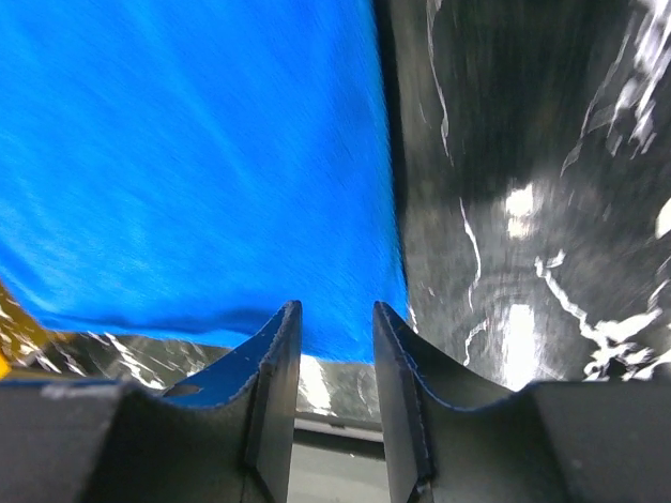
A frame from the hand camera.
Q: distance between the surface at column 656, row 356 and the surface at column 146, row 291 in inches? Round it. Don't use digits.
eleven inches
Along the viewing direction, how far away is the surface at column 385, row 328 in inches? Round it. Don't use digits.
five inches
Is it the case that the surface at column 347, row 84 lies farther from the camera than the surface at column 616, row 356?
no
